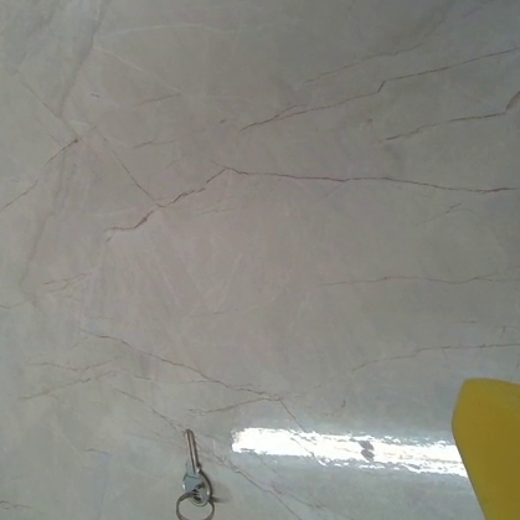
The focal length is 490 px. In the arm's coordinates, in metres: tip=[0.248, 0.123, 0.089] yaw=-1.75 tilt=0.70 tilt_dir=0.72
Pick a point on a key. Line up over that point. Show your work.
Key: at (194, 489)
Spot straight below the gripper: (345, 320)
Error right in the picture ≈ -0.063 m
Error up in the picture ≈ -0.079 m
Picture right, in the arm's axes = (cos(yaw), sin(yaw)) = (cos(-1.75), sin(-1.75)) = (-0.178, -0.984)
Picture up, in the arm's axes = (-sin(yaw), cos(yaw)) = (0.984, -0.178)
Move = error right · picture right + error up · picture up = -0.063 · (-0.178, -0.984) + (-0.079) · (0.984, -0.178) = (-0.067, 0.076) m
Target = tip + move = (0.248, 0.123) + (-0.067, 0.076) = (0.181, 0.199) m
Distance to move = √((-0.067)² + 0.076²) = 0.101 m
Lined up before moving (within 0.02 m)? 0.101 ≥ 0.02, so no
